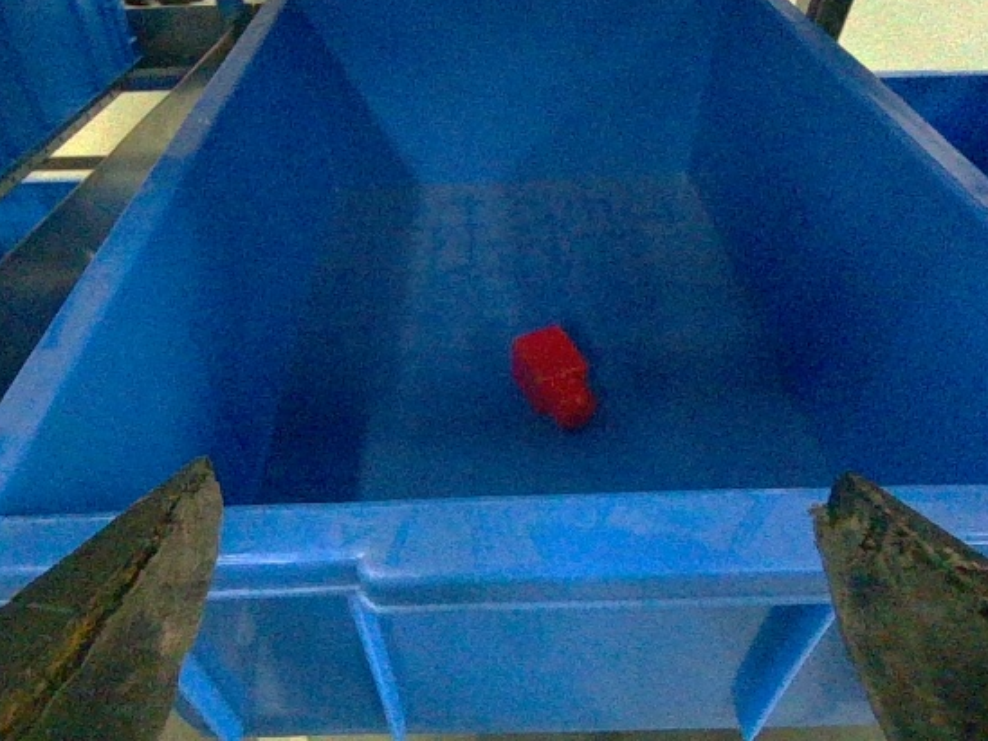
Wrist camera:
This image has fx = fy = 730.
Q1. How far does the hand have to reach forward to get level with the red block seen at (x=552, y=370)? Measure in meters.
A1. 0.268 m.

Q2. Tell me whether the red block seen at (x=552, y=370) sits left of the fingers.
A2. No.

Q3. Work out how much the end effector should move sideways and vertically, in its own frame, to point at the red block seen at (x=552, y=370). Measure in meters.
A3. 0.042 m to the right / 0.157 m down.

